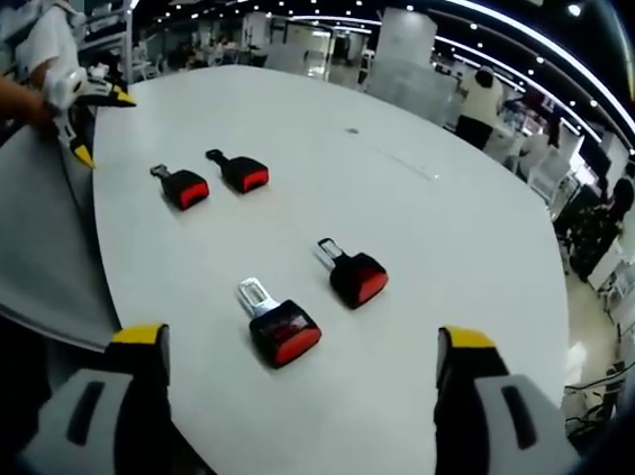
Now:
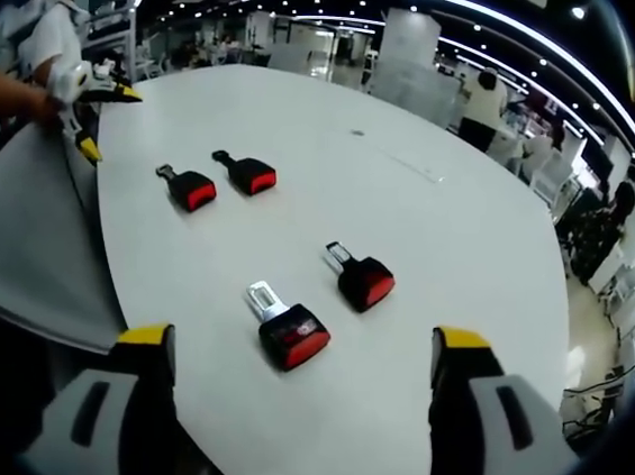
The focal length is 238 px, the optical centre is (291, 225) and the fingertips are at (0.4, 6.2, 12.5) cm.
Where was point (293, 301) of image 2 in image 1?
[284, 297]
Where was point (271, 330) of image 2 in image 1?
[262, 326]
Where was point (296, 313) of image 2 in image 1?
[286, 309]
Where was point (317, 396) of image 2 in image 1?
[311, 394]
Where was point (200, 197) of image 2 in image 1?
[193, 195]
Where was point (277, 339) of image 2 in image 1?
[266, 335]
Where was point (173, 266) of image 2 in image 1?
[166, 264]
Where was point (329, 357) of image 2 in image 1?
[322, 354]
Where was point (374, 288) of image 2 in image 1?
[367, 283]
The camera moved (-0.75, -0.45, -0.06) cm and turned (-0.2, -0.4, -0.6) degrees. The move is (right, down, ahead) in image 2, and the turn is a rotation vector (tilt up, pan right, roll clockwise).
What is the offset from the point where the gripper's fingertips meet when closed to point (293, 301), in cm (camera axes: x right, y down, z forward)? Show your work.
Same point in image 1: (284, 297)
Lens distortion: small
Corrected for the turn = (284, 297) rotated by (0.2, 0.4, 0.6) degrees = (285, 296)
Disparity in x = 285 - 293 = -8 px, too small to triangulate
Depth ~ 23.1 cm
Right of the camera ~ 0.2 cm
Down from the camera ~ 7.6 cm
Offset = (right, down, depth) - fingertips = (0.2, 7.6, 23.1) - (0.4, 6.2, 12.5) = (-0.2, 1.4, 10.6) cm
Between the fingers? no
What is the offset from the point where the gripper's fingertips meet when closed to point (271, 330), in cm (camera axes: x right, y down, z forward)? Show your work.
Same point in image 1: (262, 326)
Lens distortion: small
Corrected for the turn = (262, 326) rotated by (0.2, 0.4, 0.6) degrees = (263, 325)
Disparity in x = 263 - 271 = -8 px, too small to triangulate
Depth ~ 18.0 cm
Right of the camera ~ -1.6 cm
Down from the camera ~ 8.5 cm
Offset = (right, down, depth) - fingertips = (-1.6, 8.5, 18.0) - (0.4, 6.2, 12.5) = (-2.0, 2.3, 5.5) cm
Between the fingers? no
